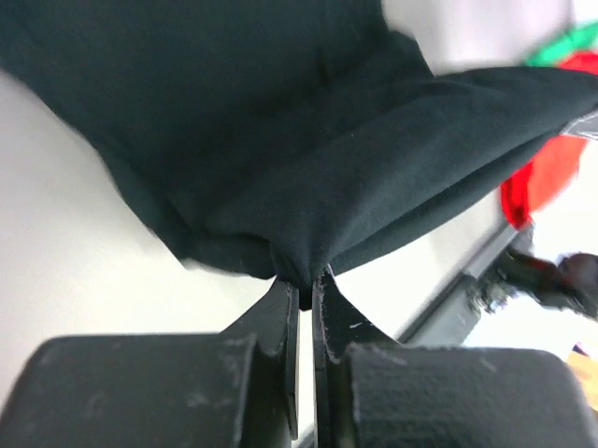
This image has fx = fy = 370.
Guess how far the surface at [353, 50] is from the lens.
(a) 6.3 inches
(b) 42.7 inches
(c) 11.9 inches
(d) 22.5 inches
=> c
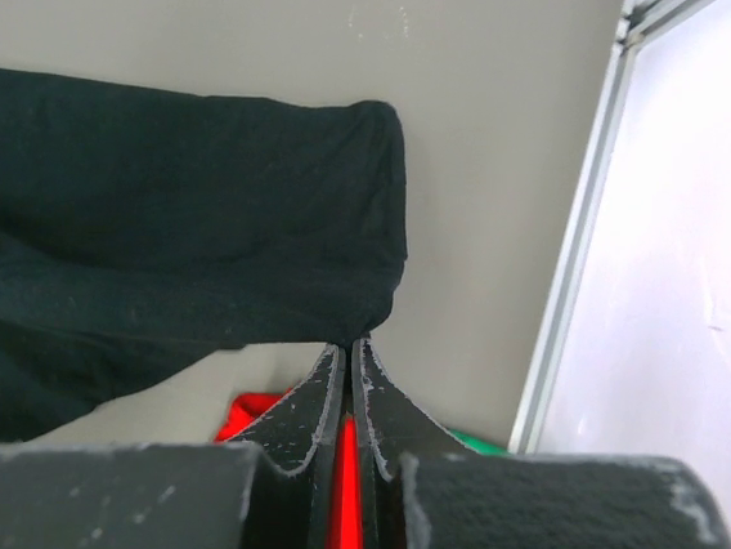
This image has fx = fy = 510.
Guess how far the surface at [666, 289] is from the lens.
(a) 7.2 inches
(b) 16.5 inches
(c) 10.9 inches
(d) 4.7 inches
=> b
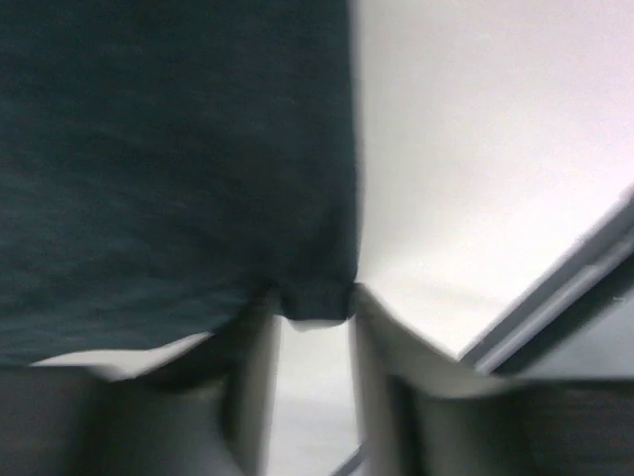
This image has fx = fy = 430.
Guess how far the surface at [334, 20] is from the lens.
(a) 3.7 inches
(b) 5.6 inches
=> a
